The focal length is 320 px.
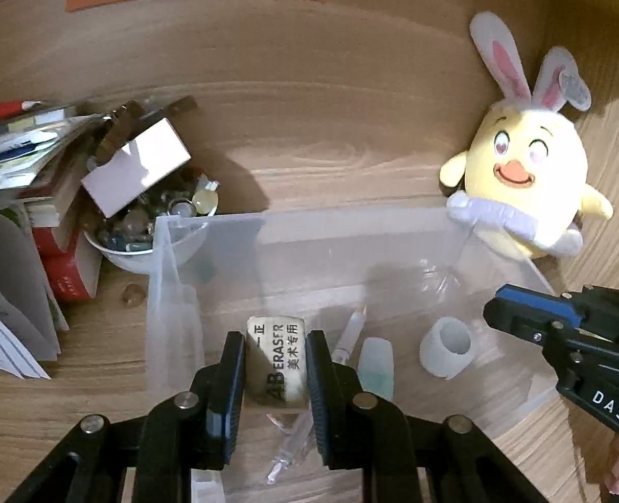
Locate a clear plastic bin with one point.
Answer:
(307, 223)

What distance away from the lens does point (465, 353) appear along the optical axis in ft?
0.613

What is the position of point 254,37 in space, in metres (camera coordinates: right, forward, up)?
(-0.039, 0.209, 0.174)

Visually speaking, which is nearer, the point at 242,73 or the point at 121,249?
the point at 121,249

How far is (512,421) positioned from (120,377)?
0.933 feet

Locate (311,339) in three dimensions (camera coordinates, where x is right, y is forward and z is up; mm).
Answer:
(1, 111, -32)

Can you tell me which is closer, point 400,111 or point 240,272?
point 240,272

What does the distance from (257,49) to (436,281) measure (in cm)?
25.6

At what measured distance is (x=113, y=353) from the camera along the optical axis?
0.177 meters

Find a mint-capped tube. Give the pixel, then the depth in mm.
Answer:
(375,366), 185 mm

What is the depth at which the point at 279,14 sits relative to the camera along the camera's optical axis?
0.660 ft

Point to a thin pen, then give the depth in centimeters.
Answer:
(348, 335), 20.6 centimeters

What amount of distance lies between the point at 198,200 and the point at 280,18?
0.165 meters

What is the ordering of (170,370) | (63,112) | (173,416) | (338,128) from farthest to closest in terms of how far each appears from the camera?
(338,128) → (63,112) → (170,370) → (173,416)

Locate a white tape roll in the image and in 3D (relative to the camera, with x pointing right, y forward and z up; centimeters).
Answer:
(448,352), at (9.4, 18.7, -6.6)

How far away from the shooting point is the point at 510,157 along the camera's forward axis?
0.267m

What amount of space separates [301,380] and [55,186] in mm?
177

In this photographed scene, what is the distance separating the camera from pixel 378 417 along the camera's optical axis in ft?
0.227

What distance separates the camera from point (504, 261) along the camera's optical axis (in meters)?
0.224

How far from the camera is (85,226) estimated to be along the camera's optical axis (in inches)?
7.06

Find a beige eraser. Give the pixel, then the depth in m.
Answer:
(277,366), 0.109 m

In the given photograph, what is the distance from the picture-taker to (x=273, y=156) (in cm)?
28.8
